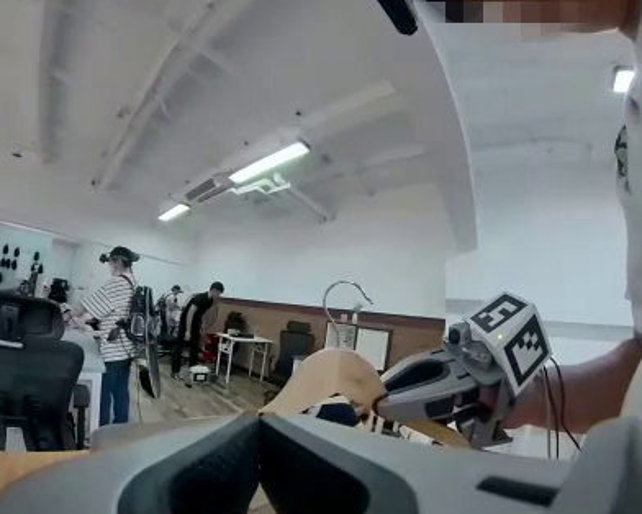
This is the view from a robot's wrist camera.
(1) From where the camera stands, is the surface at (x=79, y=215) or the surface at (x=198, y=387) closer?
Solution: the surface at (x=198, y=387)
(2) Could you estimate how far the surface at (x=354, y=138) is from the camera?
Solution: about 2.90 m
(3) Compute the depth of the surface at (x=330, y=113) in camera coordinates.
Solution: about 2.61 m
